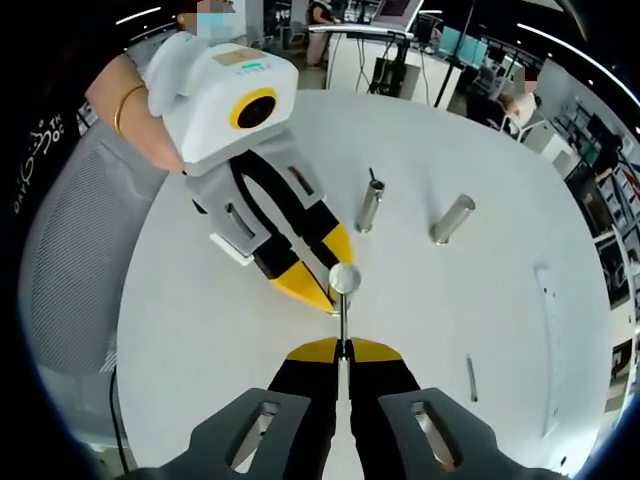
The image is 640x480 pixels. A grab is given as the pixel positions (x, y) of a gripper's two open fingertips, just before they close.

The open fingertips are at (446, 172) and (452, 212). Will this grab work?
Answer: No

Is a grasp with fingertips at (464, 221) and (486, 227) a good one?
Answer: No

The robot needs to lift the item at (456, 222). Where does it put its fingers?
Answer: [[438, 205], [466, 233]]

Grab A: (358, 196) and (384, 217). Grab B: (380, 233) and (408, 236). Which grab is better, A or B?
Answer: A

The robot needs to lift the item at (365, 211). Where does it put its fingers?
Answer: [[355, 206], [383, 209]]

